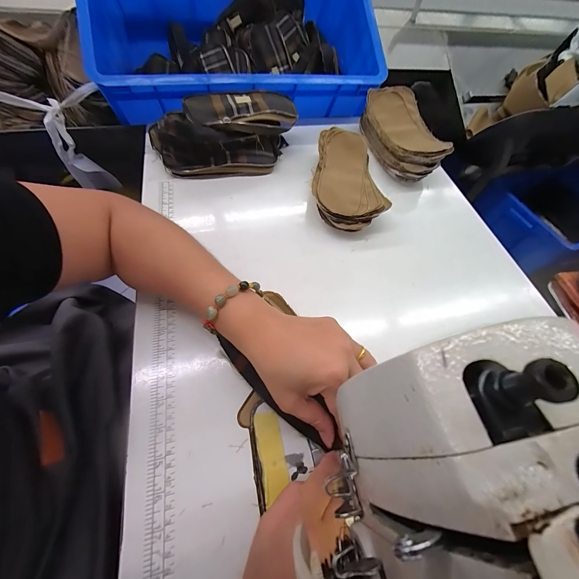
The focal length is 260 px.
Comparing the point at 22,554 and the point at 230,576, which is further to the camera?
the point at 22,554

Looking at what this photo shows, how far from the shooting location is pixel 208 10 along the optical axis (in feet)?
2.46

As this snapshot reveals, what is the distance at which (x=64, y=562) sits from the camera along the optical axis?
27.0cm

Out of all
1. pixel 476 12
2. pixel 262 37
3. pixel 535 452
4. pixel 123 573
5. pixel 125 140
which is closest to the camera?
pixel 535 452

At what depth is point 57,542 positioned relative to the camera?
0.912 feet

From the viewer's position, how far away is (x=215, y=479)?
0.778 ft

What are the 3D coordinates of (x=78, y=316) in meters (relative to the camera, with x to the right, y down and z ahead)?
(-0.294, 0.038, 0.367)

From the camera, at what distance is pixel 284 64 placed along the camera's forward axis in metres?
0.59

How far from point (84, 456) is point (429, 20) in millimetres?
1290

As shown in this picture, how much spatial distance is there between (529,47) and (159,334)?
1.31 meters

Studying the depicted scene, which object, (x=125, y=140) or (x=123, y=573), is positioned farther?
(x=125, y=140)

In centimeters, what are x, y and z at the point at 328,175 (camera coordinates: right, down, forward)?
(6.4, -18.7, 43.2)

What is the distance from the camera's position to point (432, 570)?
0.07 m

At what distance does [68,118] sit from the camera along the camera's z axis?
48.1cm

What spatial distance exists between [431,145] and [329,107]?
22.4 centimetres

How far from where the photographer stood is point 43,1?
58.5 centimetres

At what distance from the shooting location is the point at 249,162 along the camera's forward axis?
1.431 feet

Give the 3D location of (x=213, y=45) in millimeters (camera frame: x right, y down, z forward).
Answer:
(-163, -523, 566)

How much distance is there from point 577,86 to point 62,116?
3.738ft

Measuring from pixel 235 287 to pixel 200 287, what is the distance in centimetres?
3.4

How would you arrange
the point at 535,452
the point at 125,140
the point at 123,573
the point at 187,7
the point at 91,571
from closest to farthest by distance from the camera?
the point at 535,452 → the point at 123,573 → the point at 91,571 → the point at 125,140 → the point at 187,7

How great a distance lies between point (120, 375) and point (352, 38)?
0.82 metres

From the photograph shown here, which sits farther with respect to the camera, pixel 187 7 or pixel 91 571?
pixel 187 7
